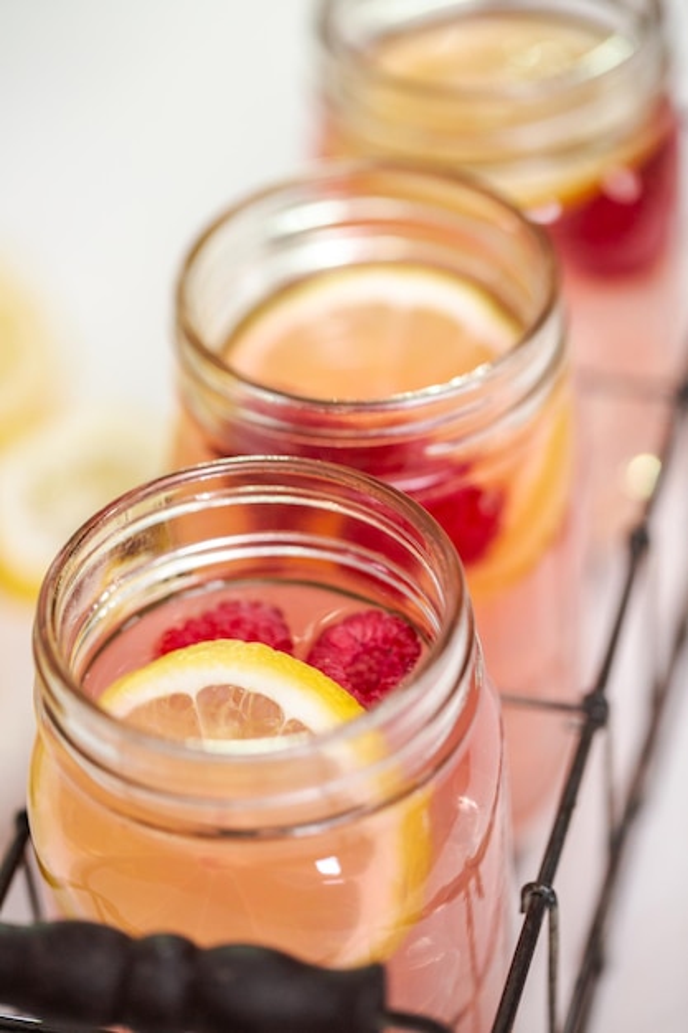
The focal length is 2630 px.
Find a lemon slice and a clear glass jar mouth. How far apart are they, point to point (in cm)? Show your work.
Lemon slice: pixel (228, 870), depth ≈ 38.4 cm
Clear glass jar mouth: pixel (301, 746), depth ≈ 37.0 cm
Offset across the image ≈ 2.2 cm
Depth offset = 38.4 − 37.0 = 1.4 cm
Straight-line distance = √(offset across the image² + depth offset²) = √(2.2² + 1.4²) = 2.6 cm
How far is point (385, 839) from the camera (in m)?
0.388
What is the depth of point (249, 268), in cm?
52.3
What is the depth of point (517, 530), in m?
0.481
